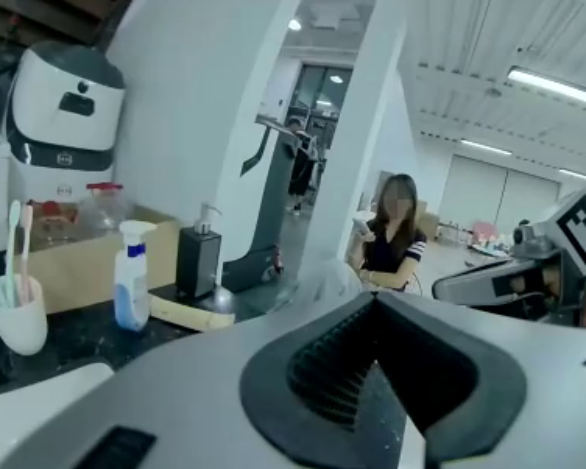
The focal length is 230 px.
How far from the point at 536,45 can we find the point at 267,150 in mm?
2642

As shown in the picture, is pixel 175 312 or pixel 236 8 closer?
pixel 175 312

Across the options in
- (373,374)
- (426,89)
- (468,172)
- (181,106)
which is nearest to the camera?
(373,374)

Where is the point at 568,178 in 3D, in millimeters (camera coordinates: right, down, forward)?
(4847, -716, 2294)

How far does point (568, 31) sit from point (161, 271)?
308.1cm

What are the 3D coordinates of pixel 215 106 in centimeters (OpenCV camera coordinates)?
(-30.5, -44.4, 80.0)

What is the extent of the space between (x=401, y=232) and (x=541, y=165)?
4.076 meters

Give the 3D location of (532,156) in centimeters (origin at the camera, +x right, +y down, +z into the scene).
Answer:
(401.1, -114.8, 249.9)

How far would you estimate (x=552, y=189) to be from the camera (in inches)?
99.10

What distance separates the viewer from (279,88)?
5.004 m

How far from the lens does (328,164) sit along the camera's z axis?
1484 mm

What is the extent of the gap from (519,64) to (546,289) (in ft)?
9.803

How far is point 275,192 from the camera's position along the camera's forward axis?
1.481 m

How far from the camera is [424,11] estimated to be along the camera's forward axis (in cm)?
130.9

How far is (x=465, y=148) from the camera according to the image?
129.23 inches

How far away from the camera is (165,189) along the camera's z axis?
3.190ft

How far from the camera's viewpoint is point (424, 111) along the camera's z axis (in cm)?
343.3

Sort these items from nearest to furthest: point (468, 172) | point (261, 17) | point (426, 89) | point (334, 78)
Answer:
point (261, 17), point (426, 89), point (468, 172), point (334, 78)

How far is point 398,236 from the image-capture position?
1.174 meters

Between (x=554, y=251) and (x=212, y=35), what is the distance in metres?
1.227

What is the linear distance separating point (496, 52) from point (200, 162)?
2.891m

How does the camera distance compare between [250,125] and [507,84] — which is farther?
[507,84]

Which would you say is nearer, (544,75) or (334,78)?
(544,75)
